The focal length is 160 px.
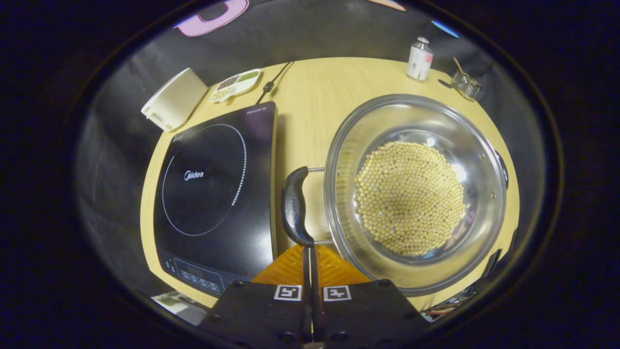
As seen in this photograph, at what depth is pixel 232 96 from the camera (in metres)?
0.334

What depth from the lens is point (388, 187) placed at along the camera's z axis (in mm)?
189

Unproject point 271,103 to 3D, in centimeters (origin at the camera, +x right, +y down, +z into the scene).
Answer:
(-6.2, -13.6, 21.7)

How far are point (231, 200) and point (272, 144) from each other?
3.66 inches

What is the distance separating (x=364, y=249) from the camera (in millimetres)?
156

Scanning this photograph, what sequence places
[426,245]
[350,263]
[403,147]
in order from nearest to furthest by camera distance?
[350,263] < [426,245] < [403,147]

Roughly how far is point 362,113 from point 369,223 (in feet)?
0.502

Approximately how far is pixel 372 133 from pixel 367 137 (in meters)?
0.011

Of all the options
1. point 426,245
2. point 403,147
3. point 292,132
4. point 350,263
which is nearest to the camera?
point 350,263

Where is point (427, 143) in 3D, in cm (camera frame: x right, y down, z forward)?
(19.2, -6.5, 19.8)

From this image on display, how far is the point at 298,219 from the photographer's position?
12.7 centimetres

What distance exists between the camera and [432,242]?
5.87 inches

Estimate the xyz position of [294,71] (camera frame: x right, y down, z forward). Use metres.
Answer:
(-0.044, -0.336, 0.337)

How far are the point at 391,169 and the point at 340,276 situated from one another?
0.172 m

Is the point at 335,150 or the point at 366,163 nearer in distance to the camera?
the point at 335,150

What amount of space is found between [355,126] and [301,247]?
0.509ft

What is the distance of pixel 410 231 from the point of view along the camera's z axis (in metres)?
0.163

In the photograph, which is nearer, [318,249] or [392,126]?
[318,249]

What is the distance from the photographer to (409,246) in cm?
15.6

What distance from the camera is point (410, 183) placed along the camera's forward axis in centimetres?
18.6

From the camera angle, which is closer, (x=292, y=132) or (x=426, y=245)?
(x=426, y=245)

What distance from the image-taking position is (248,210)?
158 millimetres

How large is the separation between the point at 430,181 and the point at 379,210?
98 millimetres
